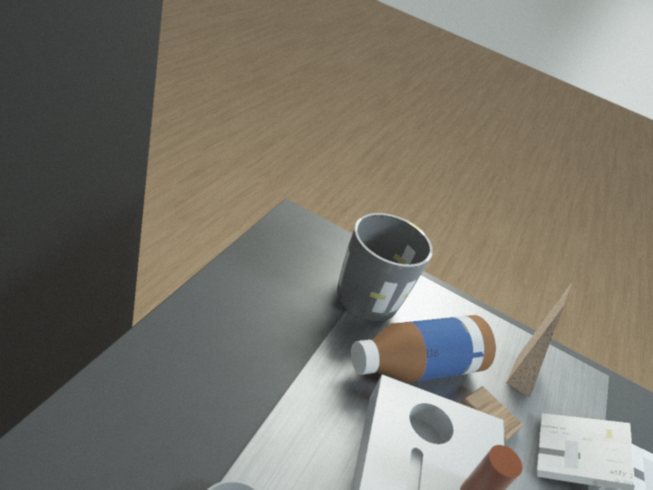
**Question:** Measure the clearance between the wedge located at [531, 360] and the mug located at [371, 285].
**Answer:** roughly 0.127 metres

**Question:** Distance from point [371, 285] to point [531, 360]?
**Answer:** roughly 0.174 metres

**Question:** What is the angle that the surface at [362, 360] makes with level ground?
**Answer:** roughly 89 deg

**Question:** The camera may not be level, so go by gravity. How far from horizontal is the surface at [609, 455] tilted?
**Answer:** roughly 29 deg

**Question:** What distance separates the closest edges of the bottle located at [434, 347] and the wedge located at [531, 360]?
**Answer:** roughly 0.032 metres

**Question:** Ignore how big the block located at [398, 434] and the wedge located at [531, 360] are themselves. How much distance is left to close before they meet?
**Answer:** roughly 0.083 metres

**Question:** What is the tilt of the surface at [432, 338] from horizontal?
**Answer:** roughly 16 deg

